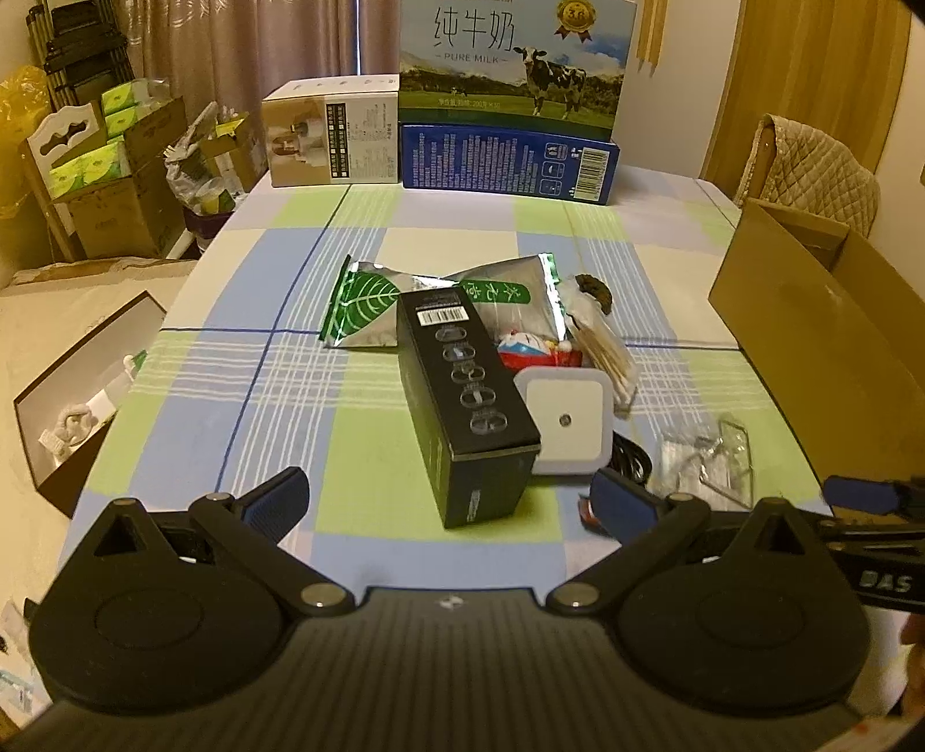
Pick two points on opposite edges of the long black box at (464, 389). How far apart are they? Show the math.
Real size: about 14.3 cm
Edges: (437, 289), (500, 516)
Size in the image = sqrt((500 - 437)^2 + (516 - 289)^2) = 236 px
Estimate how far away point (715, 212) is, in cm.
58.1
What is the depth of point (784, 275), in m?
0.29
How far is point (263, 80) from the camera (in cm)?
123.2
